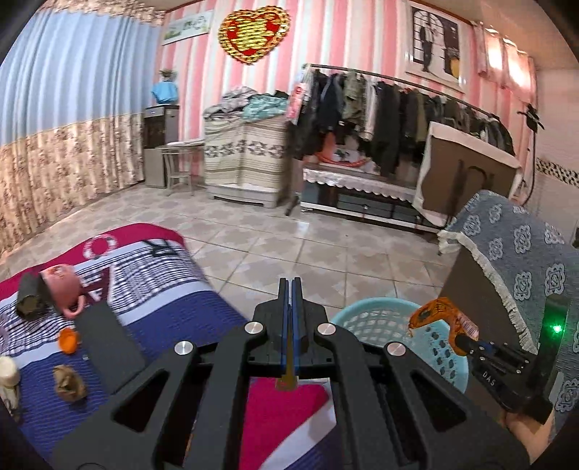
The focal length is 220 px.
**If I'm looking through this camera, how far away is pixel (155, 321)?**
0.25 metres

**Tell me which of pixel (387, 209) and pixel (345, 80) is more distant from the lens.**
pixel (387, 209)

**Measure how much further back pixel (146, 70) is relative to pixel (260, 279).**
0.71 metres

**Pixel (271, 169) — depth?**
1.86 metres

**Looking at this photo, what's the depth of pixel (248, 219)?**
1.79 metres

